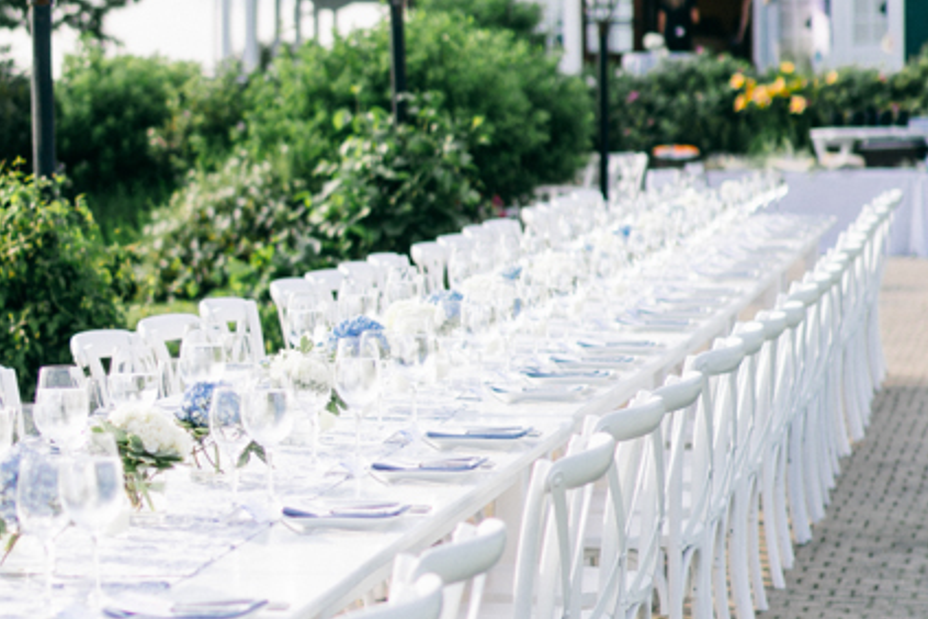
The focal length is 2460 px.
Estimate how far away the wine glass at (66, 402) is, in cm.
541.8
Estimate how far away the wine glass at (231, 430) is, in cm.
589.8
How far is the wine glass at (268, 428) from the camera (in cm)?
578.9
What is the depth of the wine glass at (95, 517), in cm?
446.9
